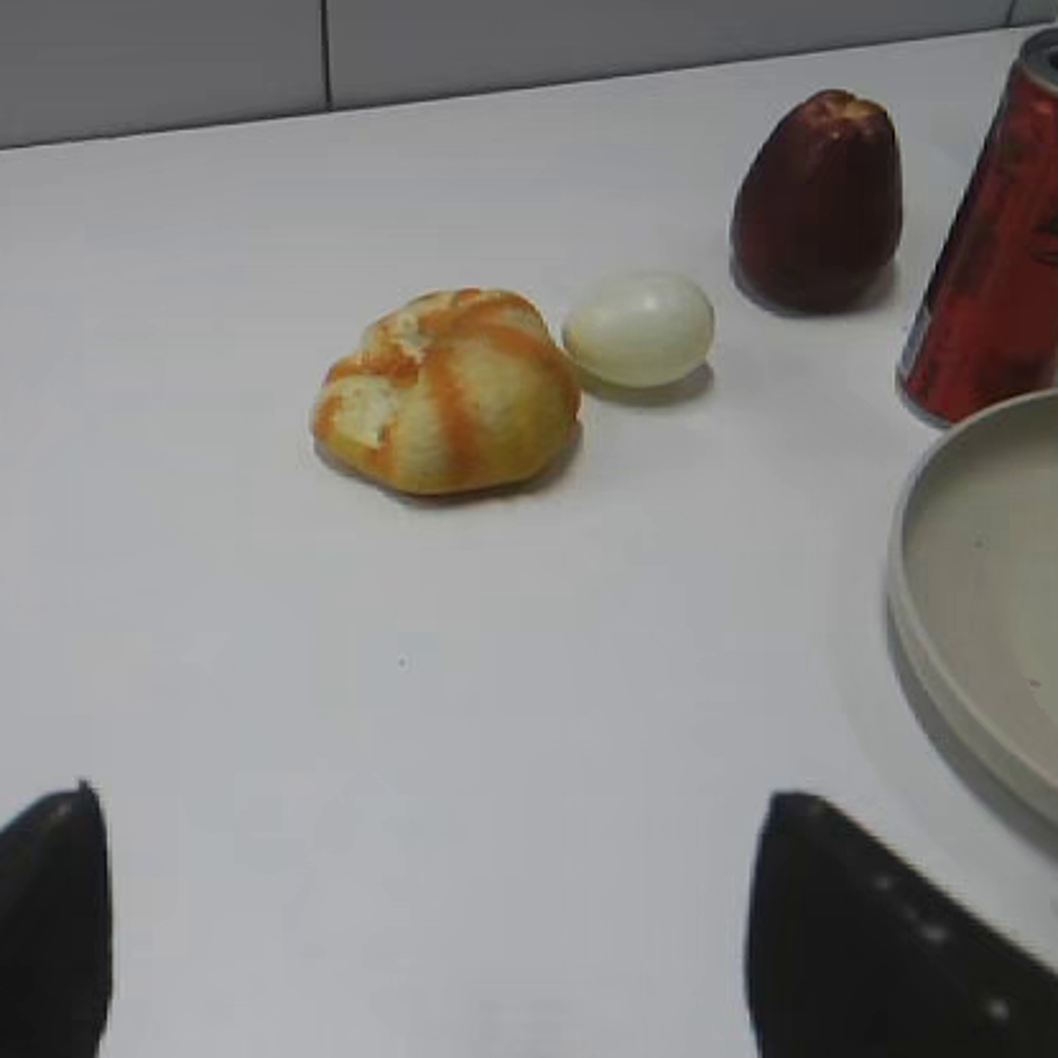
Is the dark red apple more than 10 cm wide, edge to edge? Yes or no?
No
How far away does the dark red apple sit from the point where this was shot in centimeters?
51.9
